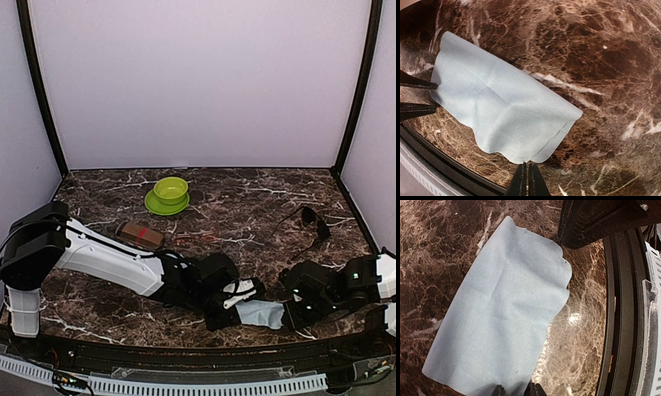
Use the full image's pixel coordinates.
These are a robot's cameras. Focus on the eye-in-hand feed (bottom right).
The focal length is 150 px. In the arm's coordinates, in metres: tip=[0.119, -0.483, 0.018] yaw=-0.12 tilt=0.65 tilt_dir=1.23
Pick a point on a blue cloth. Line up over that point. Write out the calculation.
Blue cloth: pixel (505, 313)
Where the gripper would land: (517, 388)
Error right in the image ≈ -0.007 m
Error up in the image ≈ 0.052 m
Image right, in the arm's axes = (cos(yaw), sin(yaw)) = (cos(-0.12), sin(-0.12)) = (0.993, -0.120)
Image up, in the arm's axes = (-sin(yaw), cos(yaw)) = (0.120, 0.993)
Move = error right × image right + error up × image up = -0.007 × (0.993, -0.120) + 0.052 × (0.120, 0.993) = (-0.001, 0.052) m
New position = tip + move = (0.119, -0.483) + (-0.001, 0.052) = (0.118, -0.431) m
Distance to move = √((-0.001)² + 0.052²) = 0.052 m
Lined up before the move (within 0.02 m)? 0.052 ≥ 0.02, so no
